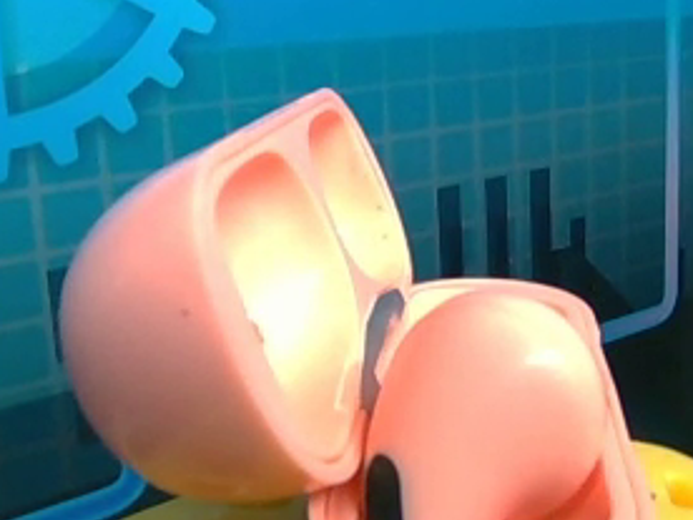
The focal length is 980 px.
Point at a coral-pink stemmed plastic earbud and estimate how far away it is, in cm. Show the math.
Pixel: (490, 418)
Endpoints: (378, 399), (595, 461)
Span in the image = sqrt((595 - 378)^2 + (461 - 399)^2) = 226 px
True span ≈ 1.6 cm
Depth = focal length * true span / span in the image = 980 * 1.6 / 226 = 6.9 cm
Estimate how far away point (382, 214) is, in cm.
9.1
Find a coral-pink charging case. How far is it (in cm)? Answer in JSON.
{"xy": [227, 285], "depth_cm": 5.0}
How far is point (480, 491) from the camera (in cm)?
6.8
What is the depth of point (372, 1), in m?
0.633
